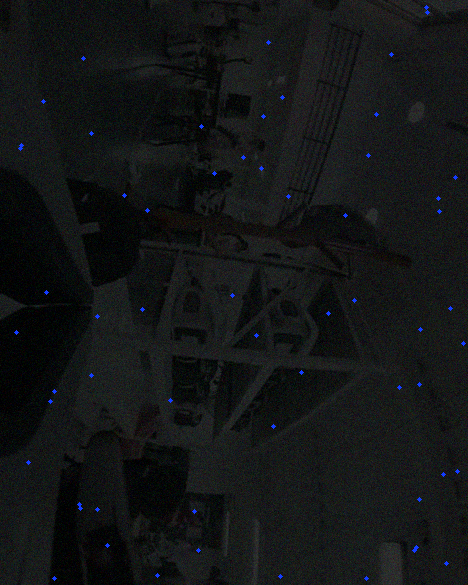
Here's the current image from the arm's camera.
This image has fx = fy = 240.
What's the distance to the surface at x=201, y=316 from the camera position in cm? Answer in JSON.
{"answer_cm": 99}
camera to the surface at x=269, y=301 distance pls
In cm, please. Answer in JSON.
{"answer_cm": 109}
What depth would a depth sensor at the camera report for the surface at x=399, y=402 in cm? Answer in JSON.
{"answer_cm": 177}
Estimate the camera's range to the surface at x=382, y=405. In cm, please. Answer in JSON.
{"answer_cm": 196}
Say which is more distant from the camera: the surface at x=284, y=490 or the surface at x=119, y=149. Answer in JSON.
{"answer": "surface at x=284, y=490"}
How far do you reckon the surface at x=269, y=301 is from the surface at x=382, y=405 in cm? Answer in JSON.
{"answer_cm": 185}
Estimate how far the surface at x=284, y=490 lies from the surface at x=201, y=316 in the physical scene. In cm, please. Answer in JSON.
{"answer_cm": 426}
